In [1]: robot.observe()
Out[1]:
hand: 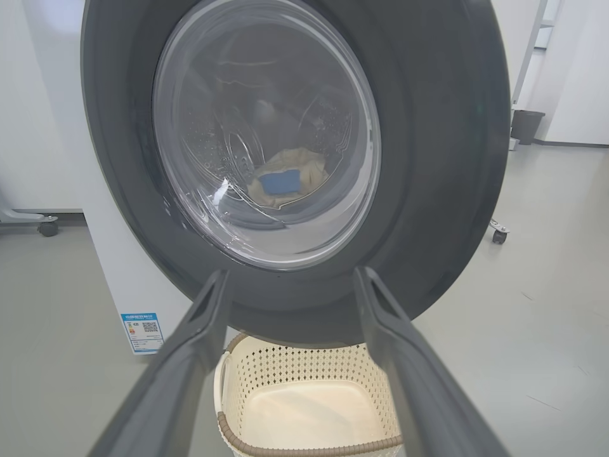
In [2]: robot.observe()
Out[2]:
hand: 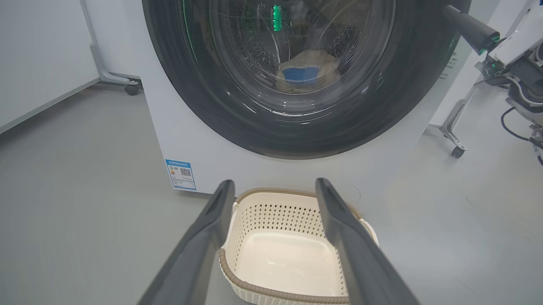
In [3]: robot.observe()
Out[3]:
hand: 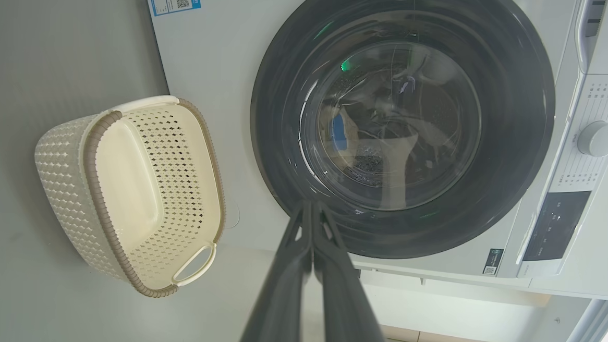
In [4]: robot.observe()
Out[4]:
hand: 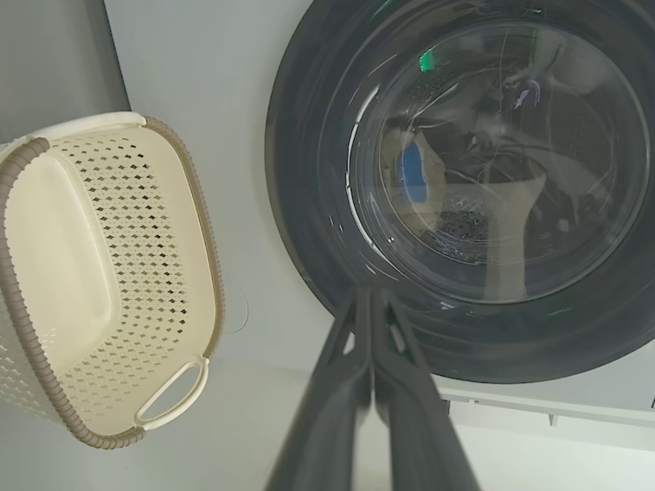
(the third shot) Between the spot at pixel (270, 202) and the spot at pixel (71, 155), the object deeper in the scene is the spot at pixel (270, 202).
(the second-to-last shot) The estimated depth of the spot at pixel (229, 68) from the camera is 440 millimeters.
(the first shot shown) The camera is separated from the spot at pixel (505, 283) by 964 millimeters.
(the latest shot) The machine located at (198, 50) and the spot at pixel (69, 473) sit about 507 millimeters from each other.
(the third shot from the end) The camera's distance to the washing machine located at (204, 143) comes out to 475 millimeters.
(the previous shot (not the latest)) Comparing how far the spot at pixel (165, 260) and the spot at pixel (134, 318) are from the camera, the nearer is the spot at pixel (165, 260).
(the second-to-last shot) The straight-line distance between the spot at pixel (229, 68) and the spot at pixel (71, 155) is 274 millimeters.
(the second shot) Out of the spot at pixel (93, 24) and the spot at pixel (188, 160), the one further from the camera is the spot at pixel (93, 24).
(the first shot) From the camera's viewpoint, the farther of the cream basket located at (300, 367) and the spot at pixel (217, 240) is the cream basket located at (300, 367).
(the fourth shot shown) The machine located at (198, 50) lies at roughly 444 millimeters from the camera.
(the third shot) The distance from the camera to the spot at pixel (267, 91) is 410 millimeters.
